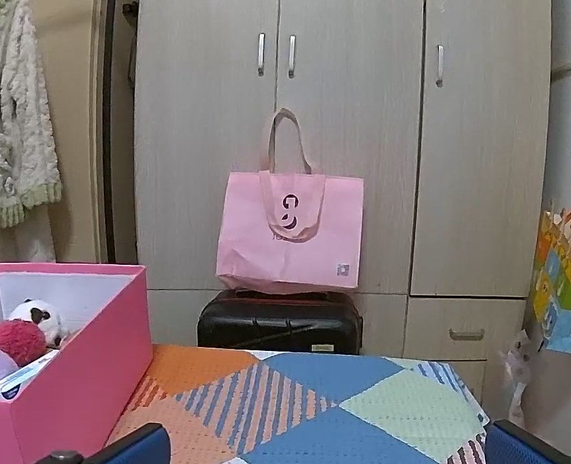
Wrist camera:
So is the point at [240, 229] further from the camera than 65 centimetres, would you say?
yes
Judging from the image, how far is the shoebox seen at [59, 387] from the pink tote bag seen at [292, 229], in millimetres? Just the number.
830
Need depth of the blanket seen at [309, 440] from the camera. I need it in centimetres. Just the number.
39.1
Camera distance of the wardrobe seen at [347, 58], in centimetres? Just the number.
114.2
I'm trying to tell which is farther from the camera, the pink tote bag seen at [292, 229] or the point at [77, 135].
point at [77, 135]
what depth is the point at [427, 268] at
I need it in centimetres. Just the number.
123.4
